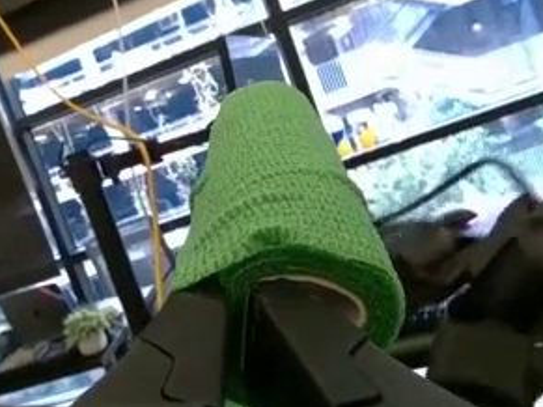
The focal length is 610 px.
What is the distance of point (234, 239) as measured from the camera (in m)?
0.099

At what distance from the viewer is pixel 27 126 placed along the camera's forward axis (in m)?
3.310

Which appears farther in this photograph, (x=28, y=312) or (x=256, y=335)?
(x=28, y=312)

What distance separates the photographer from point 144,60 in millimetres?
3273

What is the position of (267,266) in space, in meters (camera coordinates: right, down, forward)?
(-0.001, 0.010, 0.098)

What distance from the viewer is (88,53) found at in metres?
3.268

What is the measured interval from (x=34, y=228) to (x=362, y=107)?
1.951 meters

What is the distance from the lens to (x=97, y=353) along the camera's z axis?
190.7 centimetres

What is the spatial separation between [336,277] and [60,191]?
11.390ft

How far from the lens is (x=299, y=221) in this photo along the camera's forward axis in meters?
0.102

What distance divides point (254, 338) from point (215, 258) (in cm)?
1.5

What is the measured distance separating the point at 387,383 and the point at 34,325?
2.440 metres

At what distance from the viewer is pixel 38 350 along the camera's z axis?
82.23 inches

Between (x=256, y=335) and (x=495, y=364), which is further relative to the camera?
(x=495, y=364)

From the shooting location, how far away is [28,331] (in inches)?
89.99

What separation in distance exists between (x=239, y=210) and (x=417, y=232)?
403 millimetres

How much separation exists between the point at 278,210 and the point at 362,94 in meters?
3.302

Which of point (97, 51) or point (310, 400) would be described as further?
point (97, 51)

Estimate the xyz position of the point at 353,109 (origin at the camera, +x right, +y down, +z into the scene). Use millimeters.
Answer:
(421, -505, 3340)

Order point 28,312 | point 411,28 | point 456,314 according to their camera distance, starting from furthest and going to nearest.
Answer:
point 411,28, point 28,312, point 456,314

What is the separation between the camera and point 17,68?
3.262 meters

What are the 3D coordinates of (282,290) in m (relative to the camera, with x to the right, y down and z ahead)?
(0.001, 0.013, 0.094)

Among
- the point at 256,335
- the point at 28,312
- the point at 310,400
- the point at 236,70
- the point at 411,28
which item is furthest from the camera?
the point at 411,28
